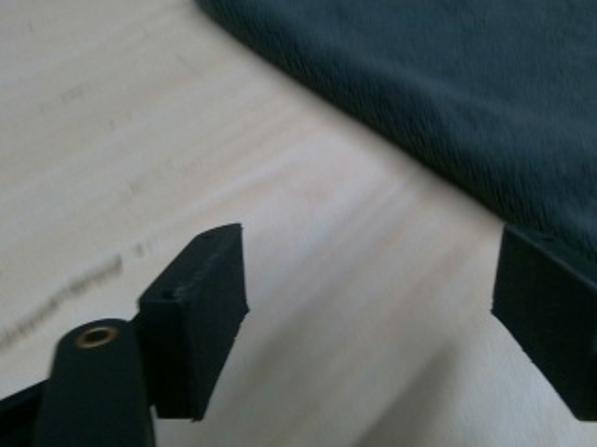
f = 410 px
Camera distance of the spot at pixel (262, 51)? It's roughly 0.181 m from the lens.
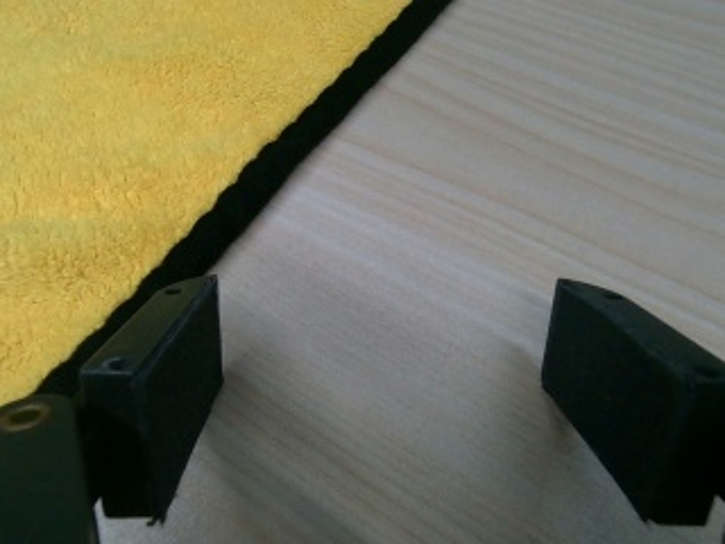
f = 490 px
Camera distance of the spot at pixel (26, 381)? It's roughly 0.100 m from the lens.
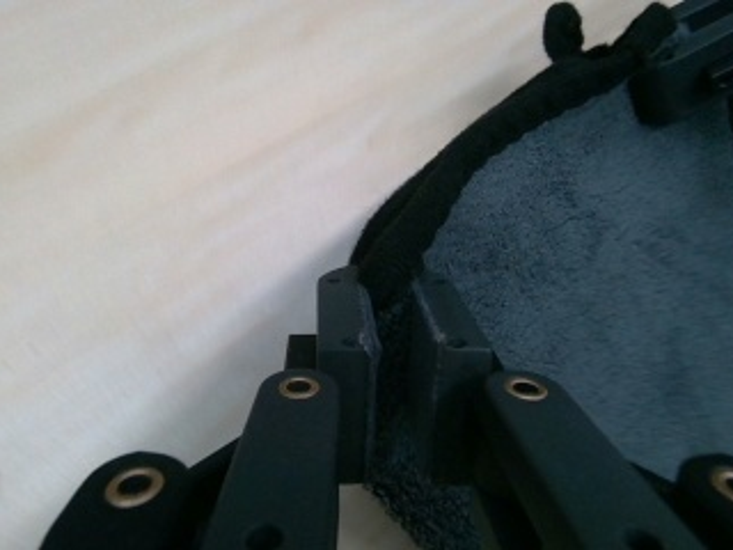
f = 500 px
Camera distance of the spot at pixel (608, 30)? It's roughly 0.267 m from the lens.
